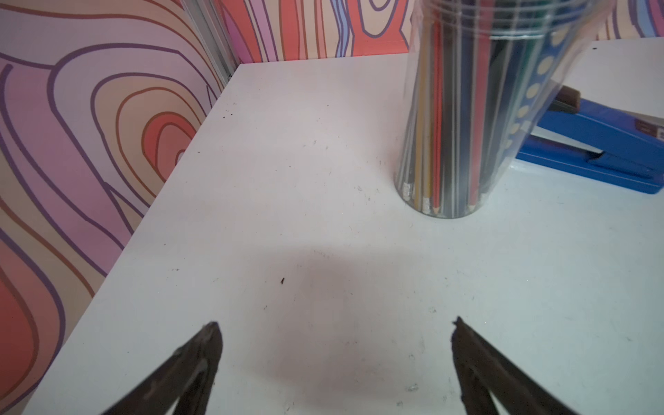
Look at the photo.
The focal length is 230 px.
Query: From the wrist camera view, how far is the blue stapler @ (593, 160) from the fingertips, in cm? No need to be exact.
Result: 26 centimetres
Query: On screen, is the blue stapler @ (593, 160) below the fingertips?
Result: no
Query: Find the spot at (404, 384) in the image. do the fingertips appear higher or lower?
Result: higher
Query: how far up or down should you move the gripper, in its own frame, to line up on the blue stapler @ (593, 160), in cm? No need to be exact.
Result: up by 3 centimetres
